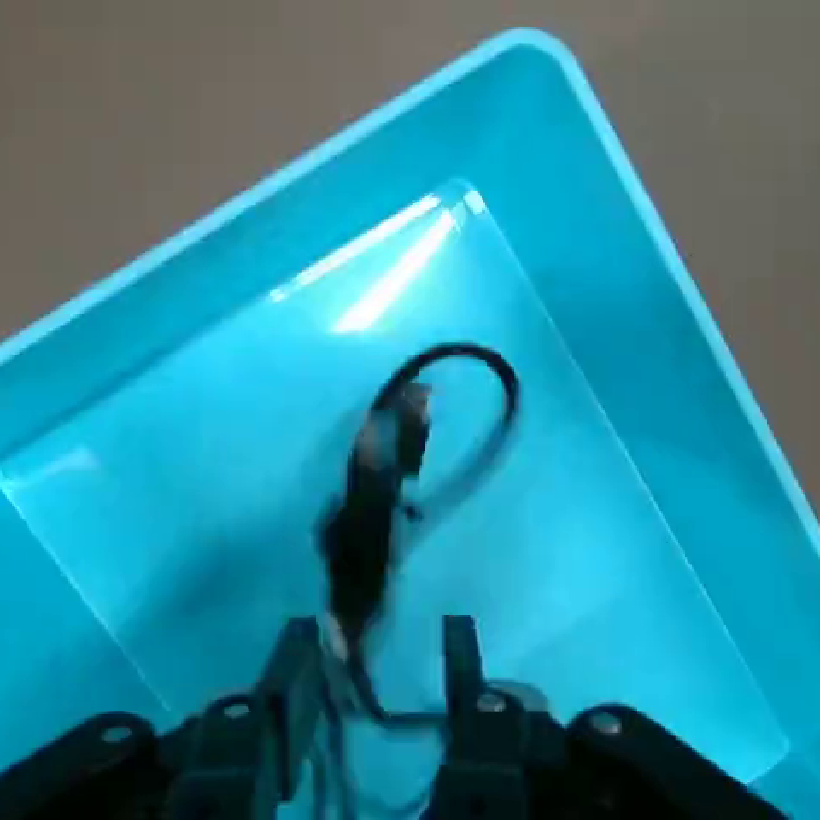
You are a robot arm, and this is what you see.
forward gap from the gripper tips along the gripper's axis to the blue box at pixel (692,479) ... 8.1 cm
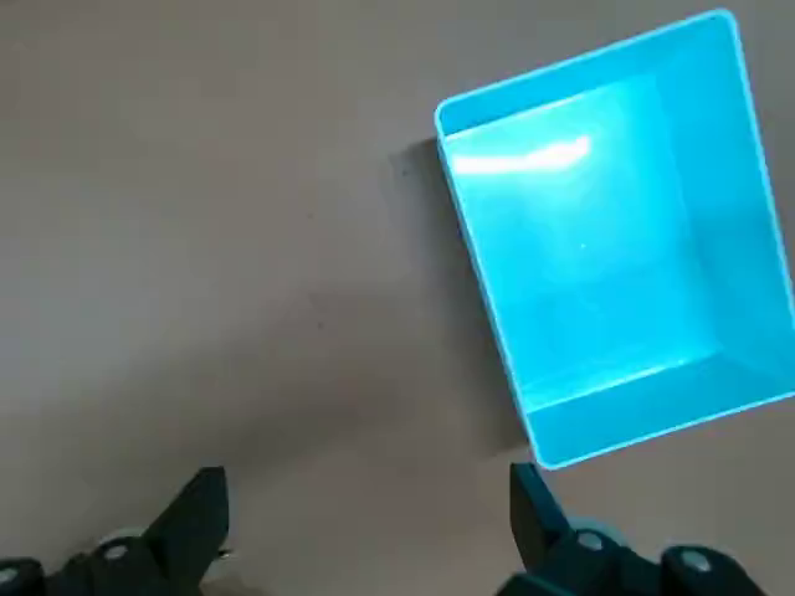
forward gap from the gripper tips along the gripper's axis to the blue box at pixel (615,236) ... 33.9 cm
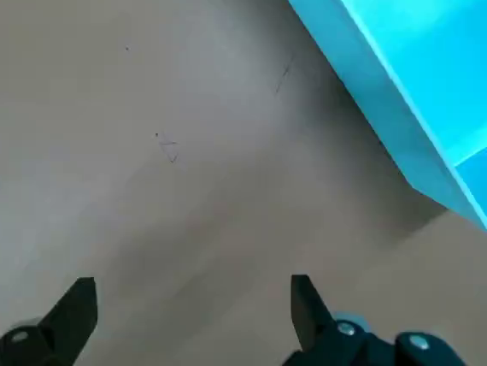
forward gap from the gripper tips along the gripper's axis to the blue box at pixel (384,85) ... 7.5 cm
